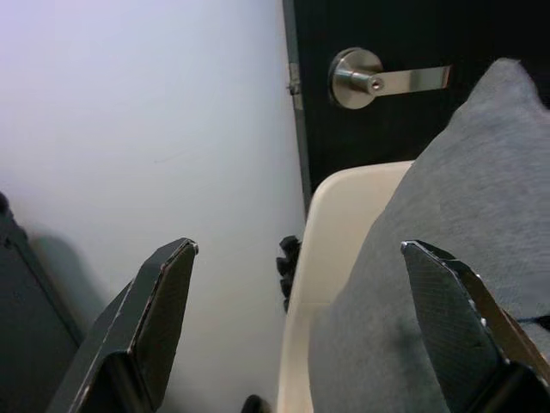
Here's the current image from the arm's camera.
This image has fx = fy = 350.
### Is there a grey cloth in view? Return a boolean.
true

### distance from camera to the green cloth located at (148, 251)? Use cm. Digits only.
no green cloth in this image

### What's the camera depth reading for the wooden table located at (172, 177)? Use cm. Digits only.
no wooden table in view

